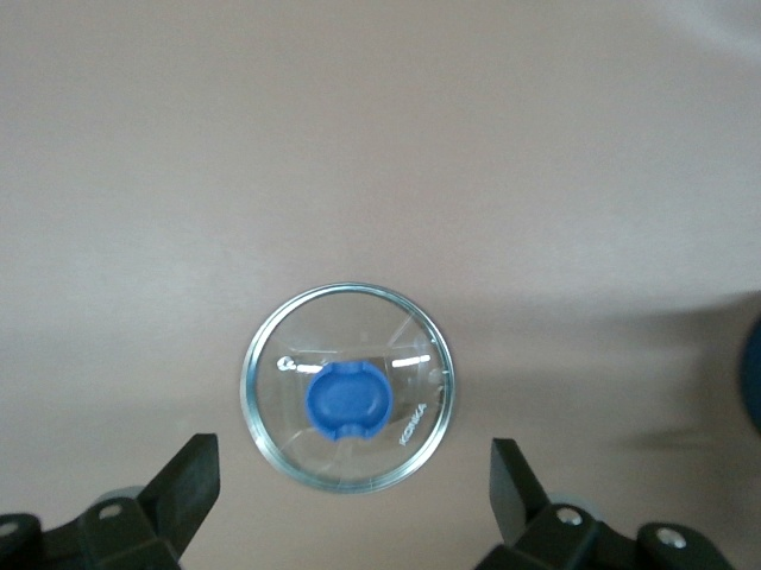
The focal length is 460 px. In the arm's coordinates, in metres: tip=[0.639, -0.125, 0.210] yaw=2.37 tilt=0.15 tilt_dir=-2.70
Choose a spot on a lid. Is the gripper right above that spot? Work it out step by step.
Lid: pixel (347, 380)
Spot straight below the gripper: (358, 389)
Offset right in the picture: about -0.008 m
Offset up in the picture: about 0.006 m
Picture right, in the arm's axes = (cos(yaw), sin(yaw)) = (cos(2.37), sin(2.37)) = (-0.717, 0.697)
Picture up, in the arm's axes = (-sin(yaw), cos(yaw)) = (-0.697, -0.717)
Move = offset right * picture right + offset up * picture up = -0.008 * (-0.717, 0.697) + 0.006 * (-0.697, -0.717) = (0.002, -0.010) m
Goal = tip + move = (0.639, -0.125) + (0.002, -0.010) = (0.641, -0.135) m
Distance to move = sqrt(0.002^2 + (-0.010)^2) = 0.010 m
Lined up (within 0.02 m)? 0.010 < 0.02, so yes
